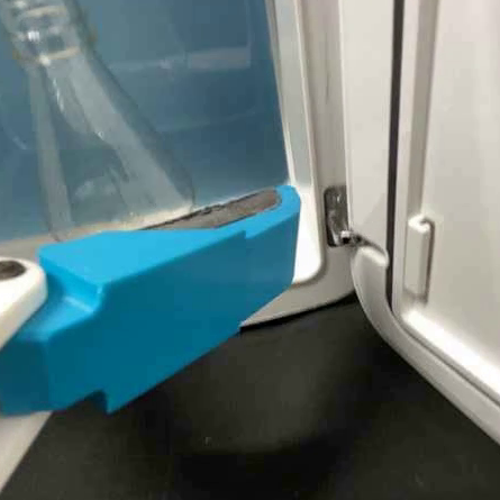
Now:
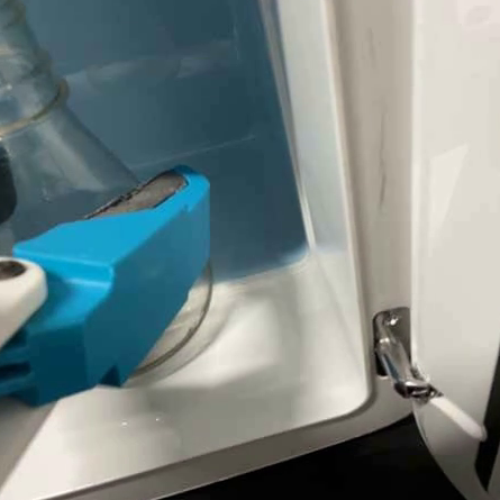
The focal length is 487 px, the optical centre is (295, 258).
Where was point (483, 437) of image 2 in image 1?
[387, 262]
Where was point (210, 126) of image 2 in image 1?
[222, 100]
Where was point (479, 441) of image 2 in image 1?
[385, 267]
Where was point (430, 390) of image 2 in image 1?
[358, 239]
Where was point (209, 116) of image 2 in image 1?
[222, 92]
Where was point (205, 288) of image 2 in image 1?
hidden
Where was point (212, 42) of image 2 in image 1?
[229, 33]
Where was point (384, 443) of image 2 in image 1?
[334, 311]
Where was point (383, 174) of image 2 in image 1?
[329, 80]
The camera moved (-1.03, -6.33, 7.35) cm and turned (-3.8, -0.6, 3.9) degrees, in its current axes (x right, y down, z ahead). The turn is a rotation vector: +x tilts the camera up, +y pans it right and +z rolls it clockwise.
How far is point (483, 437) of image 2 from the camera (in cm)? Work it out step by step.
Match in image 1: (387, 262)
Lens distortion: small
With the camera's turn undone = (387, 262) rotated by (3.8, 0.6, -3.9) degrees = (391, 223)
Parallax in y = 223 - 437 = -214 px
Pixels from centre = 223 - 258 = -35 px
Depth = (focal length × move down - pixels from centre × move ahead) / parallax = (487 × (-6.33) - (-35) × 7.35) / (-214) = (-3082.71 - (-257.25)) / (-214) = -2825.46 / (-214) = 13.2 cm
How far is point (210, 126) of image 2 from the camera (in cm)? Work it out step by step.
Match in image 1: (222, 100)
Lens distortion: small
With the camera's turn undone = (222, 100) rotated by (3.8, 0.6, -3.9) degrees = (214, 69)
Parallax in y = 69 - 126 = -57 px
Pixels from centre = 69 - 258 = -189 px
Depth = (focal length × move down - pixels from centre × move ahead) / parallax = (487 × (-6.33) - (-189) × 7.35) / (-57) = (-3082.71 - (-1389.15)) / (-57) = -1693.56 / (-57) = 29.7 cm
